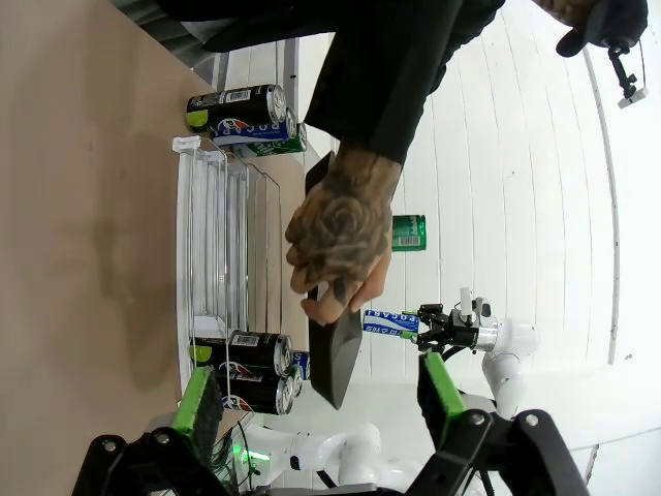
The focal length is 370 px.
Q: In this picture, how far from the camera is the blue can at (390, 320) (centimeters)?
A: Around 84.0 cm.
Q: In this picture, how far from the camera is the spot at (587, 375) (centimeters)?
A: Around 183.2 cm.
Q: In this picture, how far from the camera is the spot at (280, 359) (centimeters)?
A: Around 46.1 cm.
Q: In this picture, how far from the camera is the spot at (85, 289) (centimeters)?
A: Around 31.1 cm.
